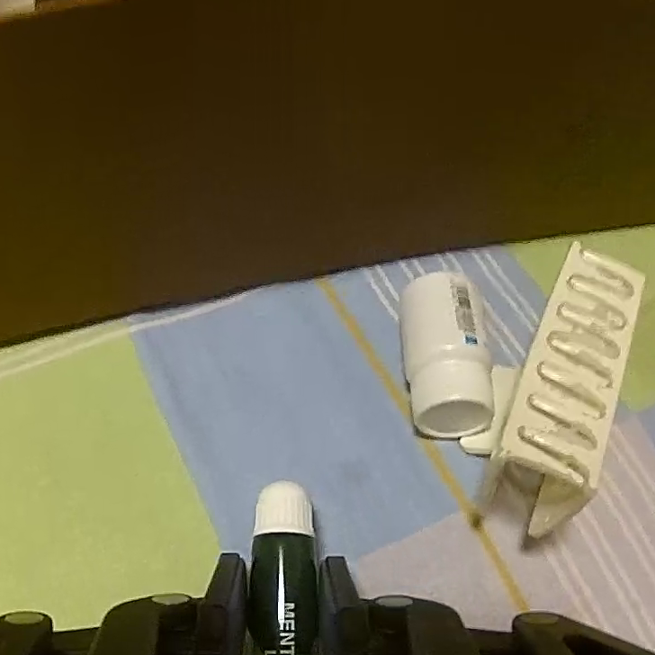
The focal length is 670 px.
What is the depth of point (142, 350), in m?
0.218
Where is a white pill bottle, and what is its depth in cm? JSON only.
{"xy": [444, 358], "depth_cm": 19.2}
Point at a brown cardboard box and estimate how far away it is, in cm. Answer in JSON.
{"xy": [300, 133], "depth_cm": 17.3}
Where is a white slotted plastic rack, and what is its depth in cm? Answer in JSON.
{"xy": [570, 385], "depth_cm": 16.7}
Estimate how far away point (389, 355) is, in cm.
22.1
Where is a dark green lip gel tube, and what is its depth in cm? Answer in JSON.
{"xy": [280, 610], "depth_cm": 13.7}
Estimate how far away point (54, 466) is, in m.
0.197
